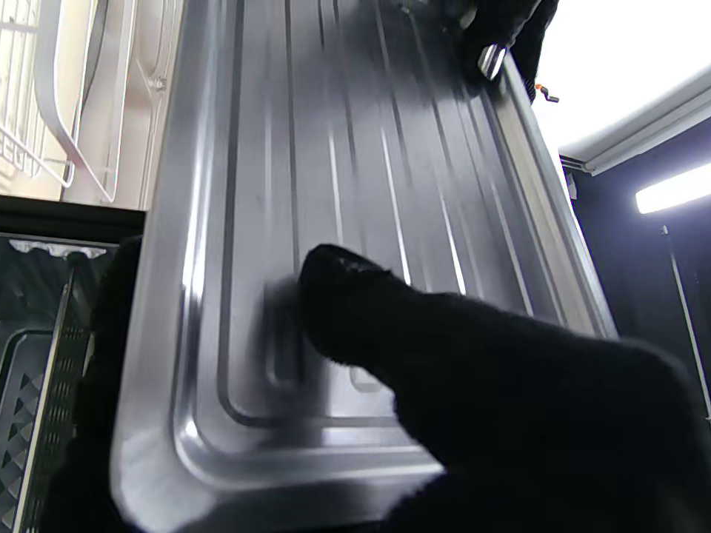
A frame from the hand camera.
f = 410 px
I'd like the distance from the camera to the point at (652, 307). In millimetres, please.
2379 millimetres.
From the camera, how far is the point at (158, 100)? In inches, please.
27.1 inches.
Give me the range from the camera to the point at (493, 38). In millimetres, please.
221 millimetres.
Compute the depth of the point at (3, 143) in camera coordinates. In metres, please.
0.323 metres.
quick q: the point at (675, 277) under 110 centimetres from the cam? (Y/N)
N.
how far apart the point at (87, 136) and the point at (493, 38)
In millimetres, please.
610 millimetres.
